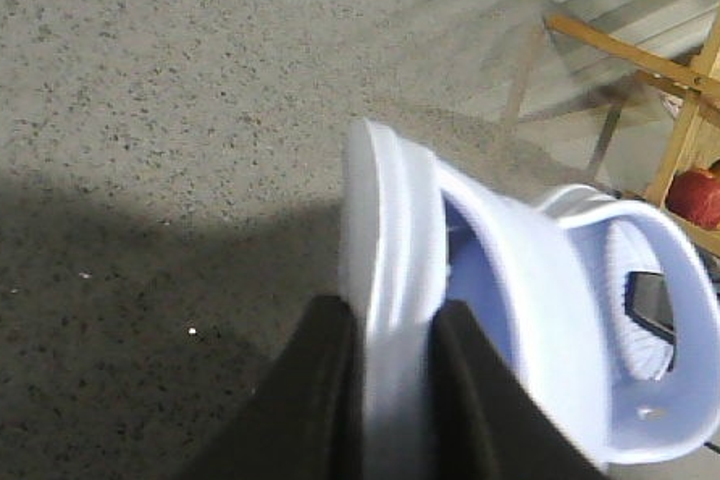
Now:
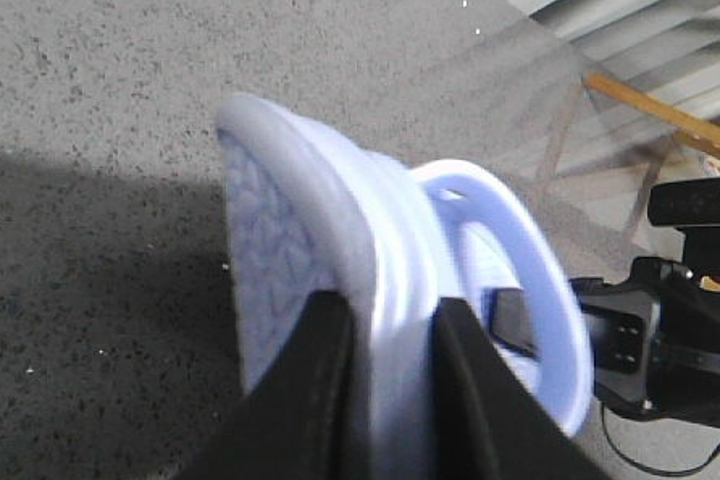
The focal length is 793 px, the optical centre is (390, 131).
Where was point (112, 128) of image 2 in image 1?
[81, 66]
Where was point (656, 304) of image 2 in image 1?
moved
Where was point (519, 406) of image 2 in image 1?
on the gripper
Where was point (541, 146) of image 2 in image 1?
[504, 85]
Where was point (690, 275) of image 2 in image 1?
moved
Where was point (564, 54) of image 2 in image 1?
out of view
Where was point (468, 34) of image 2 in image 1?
out of view
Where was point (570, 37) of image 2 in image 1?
out of view
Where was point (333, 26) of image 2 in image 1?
out of view
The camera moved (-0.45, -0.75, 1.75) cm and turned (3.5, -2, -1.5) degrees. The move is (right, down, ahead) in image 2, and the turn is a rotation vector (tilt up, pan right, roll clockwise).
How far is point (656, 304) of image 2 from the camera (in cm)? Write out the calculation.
Same point in image 1: it moved, so can't triangulate
Depth ≈ 35.0 cm
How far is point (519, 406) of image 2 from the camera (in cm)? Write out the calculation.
Same point in image 1: it moves with the camera, so can't triangulate
Depth ≈ 8.5 cm
